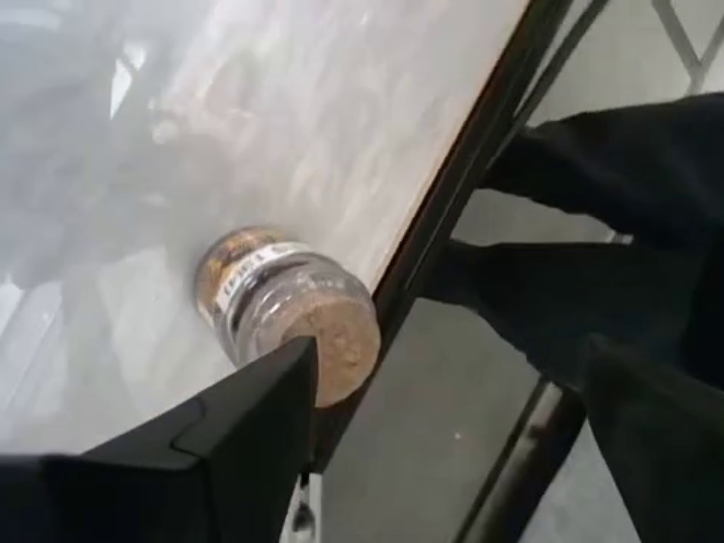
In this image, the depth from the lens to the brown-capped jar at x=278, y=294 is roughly 13.8 cm.
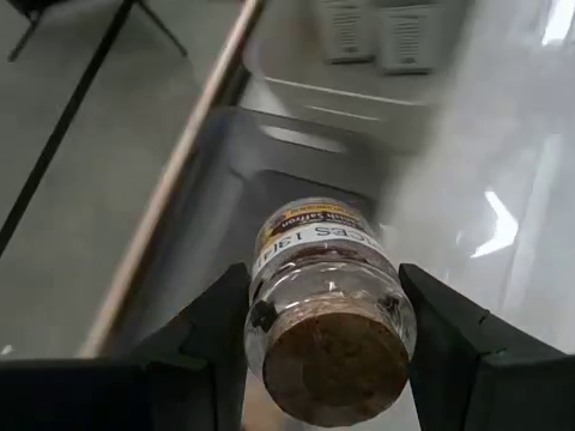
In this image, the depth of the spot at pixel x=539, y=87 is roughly 29.2 cm.
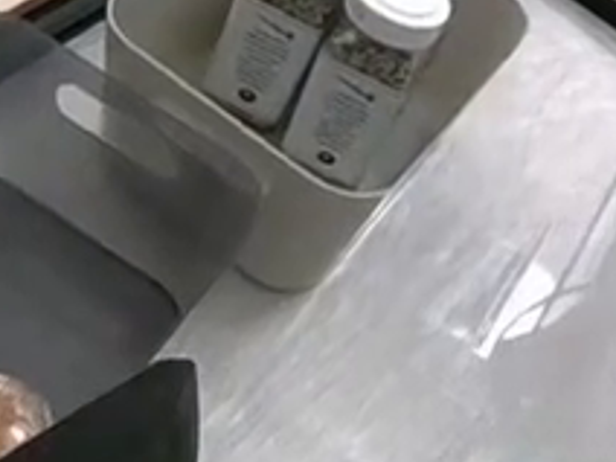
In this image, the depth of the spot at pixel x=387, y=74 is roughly 40.8 cm.
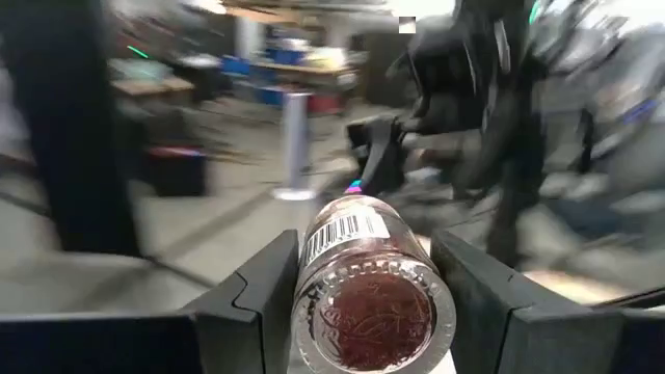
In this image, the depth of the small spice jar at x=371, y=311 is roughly 7.6 cm.
